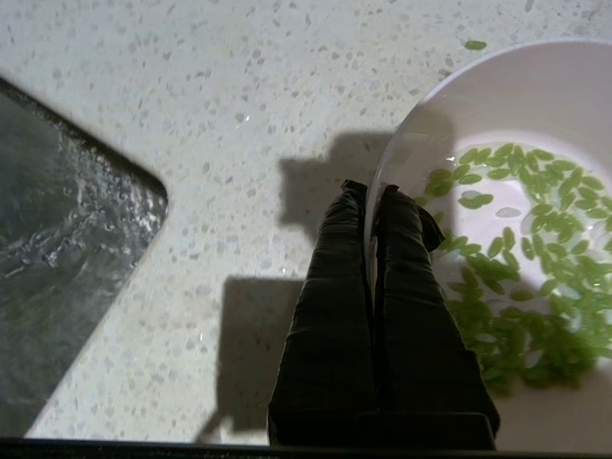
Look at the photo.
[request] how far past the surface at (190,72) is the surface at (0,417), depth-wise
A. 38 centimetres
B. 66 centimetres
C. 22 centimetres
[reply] C
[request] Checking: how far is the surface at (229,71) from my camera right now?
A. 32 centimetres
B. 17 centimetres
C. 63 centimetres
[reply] B
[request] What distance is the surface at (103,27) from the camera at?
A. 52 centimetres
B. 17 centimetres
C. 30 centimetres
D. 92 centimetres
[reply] B
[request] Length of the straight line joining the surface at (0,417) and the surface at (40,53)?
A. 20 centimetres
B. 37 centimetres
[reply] B
